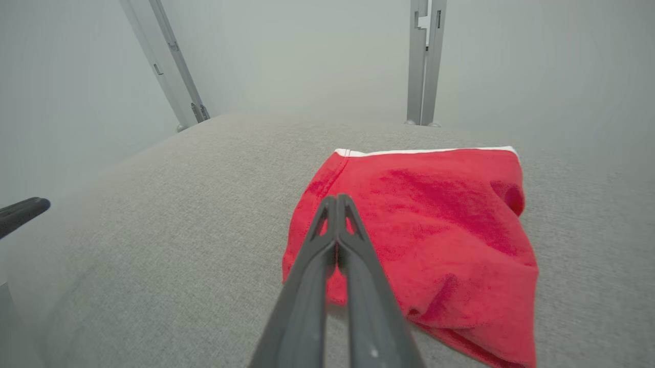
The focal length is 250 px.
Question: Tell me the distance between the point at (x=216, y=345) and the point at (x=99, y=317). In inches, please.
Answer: 5.2 in

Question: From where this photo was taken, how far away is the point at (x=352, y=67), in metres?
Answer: 0.720 m

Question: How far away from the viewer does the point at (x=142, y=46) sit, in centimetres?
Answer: 81.1 cm

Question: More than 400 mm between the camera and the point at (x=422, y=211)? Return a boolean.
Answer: false

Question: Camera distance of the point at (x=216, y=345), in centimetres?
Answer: 18.0 cm

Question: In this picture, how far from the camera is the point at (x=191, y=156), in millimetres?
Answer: 423 mm

